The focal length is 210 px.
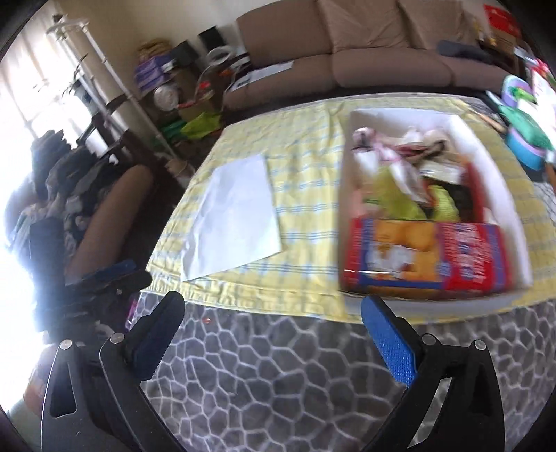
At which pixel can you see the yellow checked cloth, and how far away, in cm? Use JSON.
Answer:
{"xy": [306, 167], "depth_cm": 35.6}

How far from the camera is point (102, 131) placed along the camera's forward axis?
774 mm

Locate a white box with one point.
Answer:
(506, 195)

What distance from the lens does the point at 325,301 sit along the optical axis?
0.710 feet

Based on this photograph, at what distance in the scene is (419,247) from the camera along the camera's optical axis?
0.461 ft

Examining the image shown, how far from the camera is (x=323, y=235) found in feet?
0.869

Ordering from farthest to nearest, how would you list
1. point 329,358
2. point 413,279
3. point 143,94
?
1. point 143,94
2. point 329,358
3. point 413,279

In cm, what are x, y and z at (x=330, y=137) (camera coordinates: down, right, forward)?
(-18.5, 11.5, 38.3)

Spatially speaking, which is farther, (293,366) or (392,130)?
(392,130)

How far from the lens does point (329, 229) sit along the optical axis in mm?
266

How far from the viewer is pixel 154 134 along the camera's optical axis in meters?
1.168

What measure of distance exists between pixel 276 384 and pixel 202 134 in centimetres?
142.9

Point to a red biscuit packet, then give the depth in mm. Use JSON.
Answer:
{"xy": [427, 259], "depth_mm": 132}

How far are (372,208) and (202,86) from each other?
4.675ft

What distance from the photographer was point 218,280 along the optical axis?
28.7 cm

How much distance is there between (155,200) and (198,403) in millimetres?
856

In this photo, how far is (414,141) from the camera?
22.7cm

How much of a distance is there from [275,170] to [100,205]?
2.581 ft

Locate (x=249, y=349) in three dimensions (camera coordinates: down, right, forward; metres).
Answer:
(0.134, -0.027, 0.216)

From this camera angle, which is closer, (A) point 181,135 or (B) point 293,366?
(B) point 293,366
